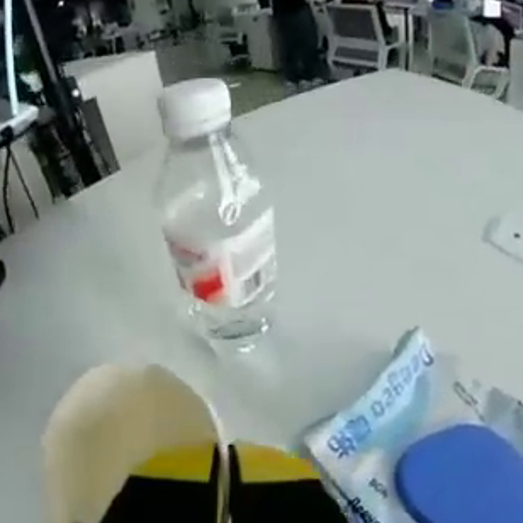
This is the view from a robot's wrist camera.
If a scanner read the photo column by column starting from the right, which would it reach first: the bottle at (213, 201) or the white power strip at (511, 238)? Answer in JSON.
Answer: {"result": "the white power strip"}
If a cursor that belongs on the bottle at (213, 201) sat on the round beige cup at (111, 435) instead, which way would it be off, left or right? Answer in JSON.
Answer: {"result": "left"}
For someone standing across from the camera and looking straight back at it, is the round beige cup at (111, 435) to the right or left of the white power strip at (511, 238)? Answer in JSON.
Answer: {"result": "right"}
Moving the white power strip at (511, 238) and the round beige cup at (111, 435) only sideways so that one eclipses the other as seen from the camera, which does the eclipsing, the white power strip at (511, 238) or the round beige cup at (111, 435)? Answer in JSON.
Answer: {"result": "the round beige cup"}
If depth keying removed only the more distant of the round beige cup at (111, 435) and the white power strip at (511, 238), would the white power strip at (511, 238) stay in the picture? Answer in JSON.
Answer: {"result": "no"}
